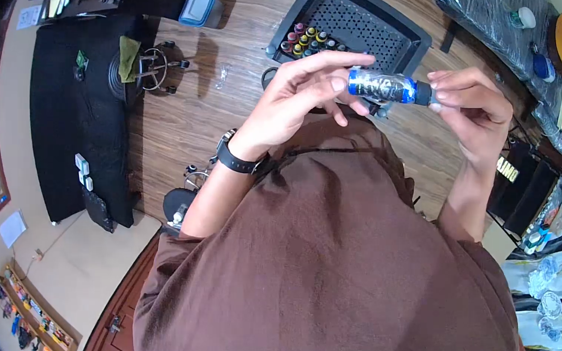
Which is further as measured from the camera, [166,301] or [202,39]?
[202,39]

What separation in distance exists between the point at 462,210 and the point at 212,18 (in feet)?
4.832

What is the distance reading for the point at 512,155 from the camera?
105.5 cm

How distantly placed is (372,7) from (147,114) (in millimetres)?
1538

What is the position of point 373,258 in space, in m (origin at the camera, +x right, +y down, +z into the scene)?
(0.076, 0.070, 0.172)

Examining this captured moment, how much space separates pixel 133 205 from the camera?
1.745m

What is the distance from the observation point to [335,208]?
230 mm

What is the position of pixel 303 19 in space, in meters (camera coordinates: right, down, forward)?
(0.048, -0.435, 0.528)

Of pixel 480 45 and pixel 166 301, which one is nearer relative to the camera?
pixel 166 301

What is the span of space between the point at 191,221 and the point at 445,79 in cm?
36.2

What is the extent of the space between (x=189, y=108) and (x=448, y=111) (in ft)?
4.878

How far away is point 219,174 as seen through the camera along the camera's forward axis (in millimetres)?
293

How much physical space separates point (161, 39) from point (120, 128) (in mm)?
690

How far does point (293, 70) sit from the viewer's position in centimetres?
20.9

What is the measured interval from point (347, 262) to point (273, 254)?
2.44 inches

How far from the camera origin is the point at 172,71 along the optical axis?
1.266m

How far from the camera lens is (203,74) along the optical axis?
1303 millimetres

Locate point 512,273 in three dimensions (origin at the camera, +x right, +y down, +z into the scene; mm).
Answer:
(1766, 752, 942)

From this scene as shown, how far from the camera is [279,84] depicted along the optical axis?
214 millimetres

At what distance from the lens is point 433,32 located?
3.217 feet
